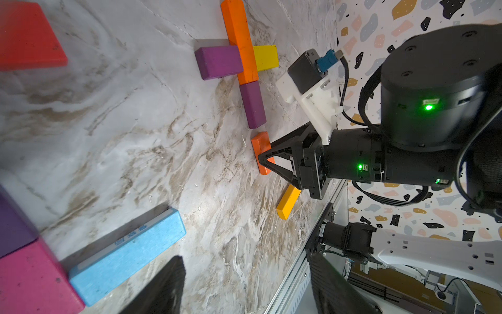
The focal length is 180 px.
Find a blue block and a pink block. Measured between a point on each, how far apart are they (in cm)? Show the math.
Blue block: pixel (98, 275), depth ≈ 13.6 cm
Pink block: pixel (53, 296), depth ≈ 11.8 cm
Gap in the image plane ≈ 1.6 cm
Depth gap = 13.6 − 11.8 = 1.8 cm
Distance = √(gap in the image plane² + depth gap²) = √(1.6² + 1.8²) = 2.4 cm
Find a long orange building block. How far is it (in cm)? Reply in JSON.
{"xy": [238, 31], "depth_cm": 22.4}
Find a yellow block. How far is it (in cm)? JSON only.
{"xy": [265, 52], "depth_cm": 26.7}
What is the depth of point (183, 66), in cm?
18.8
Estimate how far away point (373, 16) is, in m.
0.509
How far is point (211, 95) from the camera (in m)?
0.217
